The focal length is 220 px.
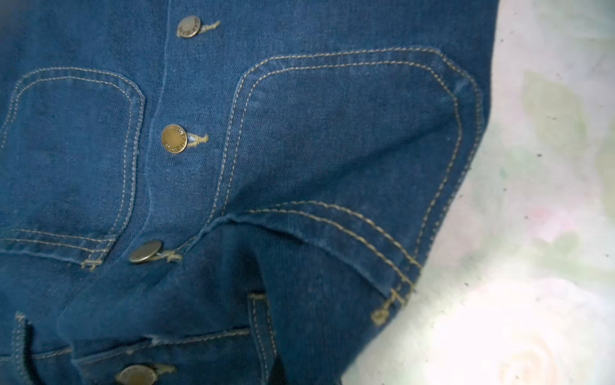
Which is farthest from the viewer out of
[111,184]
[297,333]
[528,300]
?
[111,184]

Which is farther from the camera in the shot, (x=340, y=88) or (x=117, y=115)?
(x=117, y=115)

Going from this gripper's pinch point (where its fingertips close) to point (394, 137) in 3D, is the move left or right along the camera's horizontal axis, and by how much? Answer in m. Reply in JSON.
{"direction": "right", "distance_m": 0.044}

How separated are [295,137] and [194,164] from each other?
5.8 cm

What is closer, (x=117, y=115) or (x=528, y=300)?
(x=528, y=300)

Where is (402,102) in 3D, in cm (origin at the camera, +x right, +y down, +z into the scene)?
(4.9, -4.4, 10.5)

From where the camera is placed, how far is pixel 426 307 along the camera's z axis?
0.10 metres

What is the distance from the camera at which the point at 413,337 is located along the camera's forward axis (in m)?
0.10

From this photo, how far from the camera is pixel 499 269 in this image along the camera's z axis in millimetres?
100

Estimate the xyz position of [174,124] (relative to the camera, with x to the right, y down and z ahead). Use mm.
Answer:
(-75, -41, 126)

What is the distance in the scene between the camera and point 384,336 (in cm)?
10.7

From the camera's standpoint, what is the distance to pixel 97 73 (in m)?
0.14

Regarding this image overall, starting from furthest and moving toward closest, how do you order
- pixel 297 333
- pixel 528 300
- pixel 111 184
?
pixel 111 184 → pixel 528 300 → pixel 297 333

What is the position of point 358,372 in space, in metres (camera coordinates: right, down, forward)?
(0.028, 0.081, 0.107)

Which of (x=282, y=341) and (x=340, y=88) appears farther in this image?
(x=340, y=88)

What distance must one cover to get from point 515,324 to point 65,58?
30.0 cm

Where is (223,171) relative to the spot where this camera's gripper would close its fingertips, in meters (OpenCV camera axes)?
(-0.044, -0.065, 0.023)

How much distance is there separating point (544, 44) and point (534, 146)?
1.88 inches

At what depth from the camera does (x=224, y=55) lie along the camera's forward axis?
12.5 cm

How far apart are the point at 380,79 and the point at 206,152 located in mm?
99

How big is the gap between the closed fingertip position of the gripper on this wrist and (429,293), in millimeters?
63

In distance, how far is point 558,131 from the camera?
0.330 ft

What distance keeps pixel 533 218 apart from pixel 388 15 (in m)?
0.12

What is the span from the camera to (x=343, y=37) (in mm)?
112

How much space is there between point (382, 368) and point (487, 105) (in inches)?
5.10

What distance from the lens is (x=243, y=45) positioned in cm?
12.3

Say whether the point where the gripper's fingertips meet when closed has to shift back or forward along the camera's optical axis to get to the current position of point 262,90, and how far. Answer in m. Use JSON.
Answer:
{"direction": "forward", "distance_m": 0.022}
